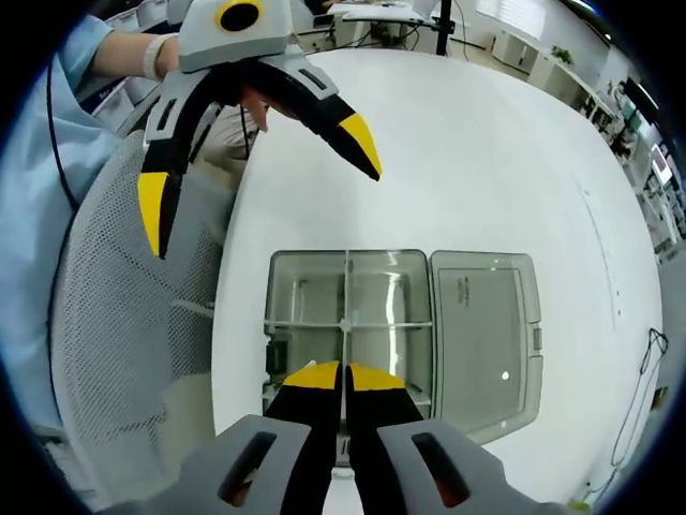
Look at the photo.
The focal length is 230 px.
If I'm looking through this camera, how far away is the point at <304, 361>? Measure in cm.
17.8
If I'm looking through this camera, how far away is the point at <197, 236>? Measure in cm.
21.4
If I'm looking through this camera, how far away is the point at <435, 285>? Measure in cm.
16.0
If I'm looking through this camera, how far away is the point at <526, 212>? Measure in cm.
21.1
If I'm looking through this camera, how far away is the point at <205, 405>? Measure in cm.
18.7
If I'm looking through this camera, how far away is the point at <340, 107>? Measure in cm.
12.7
